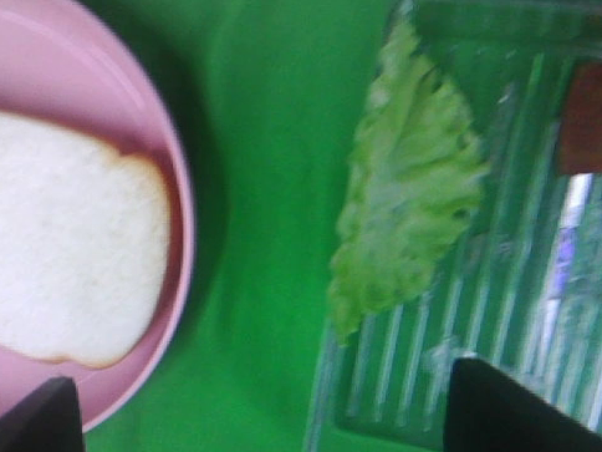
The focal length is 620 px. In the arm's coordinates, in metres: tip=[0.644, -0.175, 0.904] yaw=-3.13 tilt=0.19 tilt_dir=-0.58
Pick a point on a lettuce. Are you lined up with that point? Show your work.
Lettuce: pixel (418, 167)
Spot straight below the gripper: (301, 231)
Error right in the image ≈ 0.046 m
Error up in the image ≈ 0.030 m
Image right, in the arm's axes = (cos(yaw), sin(yaw)) = (cos(-3.13), sin(-3.13)) = (-1.000, -0.012)
Image up, in the arm's axes = (-sin(yaw), cos(yaw)) = (0.012, -1.000)
Move = error right × image right + error up × image up = 0.046 × (-1.000, -0.012) + 0.030 × (0.012, -1.000) = (-0.046, -0.031) m
Target = tip + move = (0.644, -0.175) + (-0.046, -0.031) = (0.598, -0.206) m
Length of the move = √((-0.046)² + (-0.031)²) = 0.055 m
Lined up (within 0.02 m)? 0.055 ≥ 0.02, so no
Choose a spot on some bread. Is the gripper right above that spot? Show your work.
Bread: pixel (29, 242)
Spot straight below the gripper: (301, 231)
Error right in the image ≈ -0.113 m
Error up in the image ≈ -0.003 m
Image right, in the arm's axes = (cos(yaw), sin(yaw)) = (cos(-3.13), sin(-3.13)) = (-1.000, -0.012)
Image up, in the arm's axes = (-sin(yaw), cos(yaw)) = (0.012, -1.000)
Move = error right × image right + error up × image up = -0.113 × (-1.000, -0.012) + (-0.003) × (0.012, -1.000) = (0.113, 0.004) m
Target = tip + move = (0.644, -0.175) + (0.113, 0.004) = (0.757, -0.171) m
Length of the move = √(0.113² + 0.004²) = 0.113 m
Lined up (within 0.02 m)? 0.113 ≥ 0.02, so no
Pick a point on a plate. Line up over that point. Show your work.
Plate: pixel (6, 42)
Spot straight below the gripper: (301, 231)
Error right in the image ≈ -0.131 m
Error up in the image ≈ 0.079 m
Image right, in the arm's axes = (cos(yaw), sin(yaw)) = (cos(-3.13), sin(-3.13)) = (-1.000, -0.012)
Image up, in the arm's axes = (-sin(yaw), cos(yaw)) = (0.012, -1.000)
Move = error right × image right + error up × image up = -0.131 × (-1.000, -0.012) + 0.079 × (0.012, -1.000) = (0.132, -0.077) m
Target = tip + move = (0.644, -0.175) + (0.132, -0.077) = (0.776, -0.252) m
Length of the move = √(0.132² + (-0.077)²) = 0.153 m
Lined up already (within 0.02 m)? 0.153 ≥ 0.02, so no
